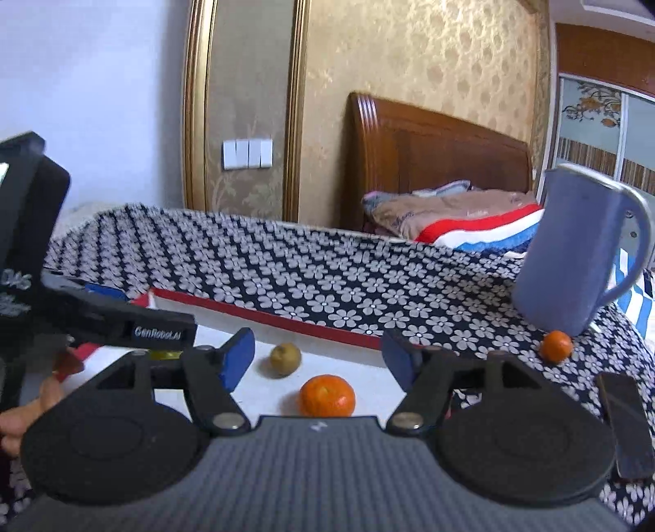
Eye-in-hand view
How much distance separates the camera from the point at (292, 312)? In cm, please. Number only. 36.5
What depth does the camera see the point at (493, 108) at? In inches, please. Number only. 63.5
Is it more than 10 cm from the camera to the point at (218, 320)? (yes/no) yes
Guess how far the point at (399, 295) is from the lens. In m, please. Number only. 0.415
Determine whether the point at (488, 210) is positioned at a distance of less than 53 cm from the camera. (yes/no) no
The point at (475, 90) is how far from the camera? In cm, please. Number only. 145.7
